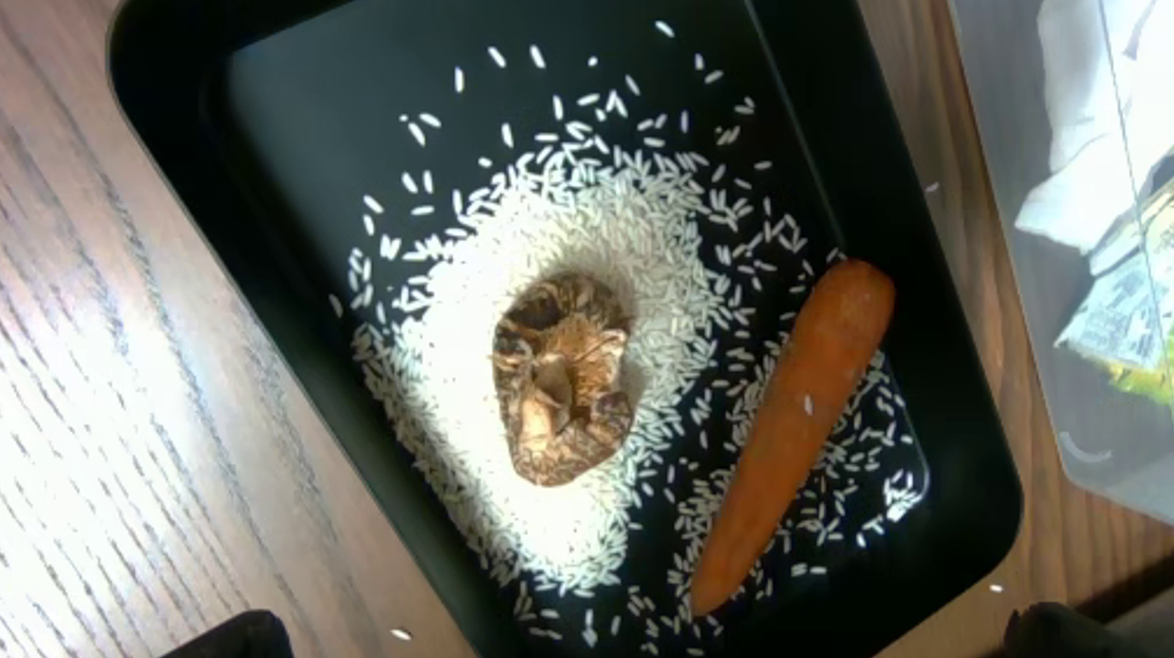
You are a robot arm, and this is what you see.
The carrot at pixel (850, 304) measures 0.023 meters across.
